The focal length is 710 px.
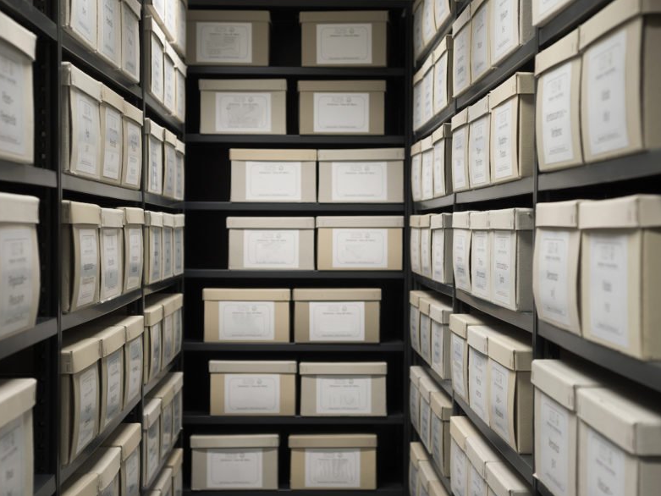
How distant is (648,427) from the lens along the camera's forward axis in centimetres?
95

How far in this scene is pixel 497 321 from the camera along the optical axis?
2021mm

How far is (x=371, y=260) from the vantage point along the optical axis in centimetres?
313

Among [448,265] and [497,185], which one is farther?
[448,265]

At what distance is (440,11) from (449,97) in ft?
1.03

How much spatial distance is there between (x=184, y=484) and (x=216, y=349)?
646mm

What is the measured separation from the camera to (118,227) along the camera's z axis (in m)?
1.84

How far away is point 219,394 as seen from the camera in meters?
3.11

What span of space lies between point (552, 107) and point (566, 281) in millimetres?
320

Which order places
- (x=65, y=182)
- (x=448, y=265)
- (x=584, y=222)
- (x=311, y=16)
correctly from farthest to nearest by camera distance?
(x=311, y=16)
(x=448, y=265)
(x=65, y=182)
(x=584, y=222)

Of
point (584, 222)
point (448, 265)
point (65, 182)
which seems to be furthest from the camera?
point (448, 265)

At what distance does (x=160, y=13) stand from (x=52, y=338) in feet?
4.29

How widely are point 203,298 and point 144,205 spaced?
97 cm

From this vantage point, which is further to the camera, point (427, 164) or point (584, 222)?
point (427, 164)

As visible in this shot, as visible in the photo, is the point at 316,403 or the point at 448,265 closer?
the point at 448,265

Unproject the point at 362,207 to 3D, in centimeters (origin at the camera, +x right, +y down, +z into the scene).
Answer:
(14, -18, 315)

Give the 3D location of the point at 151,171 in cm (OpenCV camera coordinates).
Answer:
(-59, -25, 235)

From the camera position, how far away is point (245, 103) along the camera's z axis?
3123 millimetres

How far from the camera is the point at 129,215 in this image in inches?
77.6

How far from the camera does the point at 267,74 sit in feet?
10.3

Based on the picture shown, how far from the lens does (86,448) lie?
65.1 inches

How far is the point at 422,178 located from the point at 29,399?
70.2 inches

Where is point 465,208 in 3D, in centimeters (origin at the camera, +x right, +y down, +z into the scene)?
(45, -13, 235)
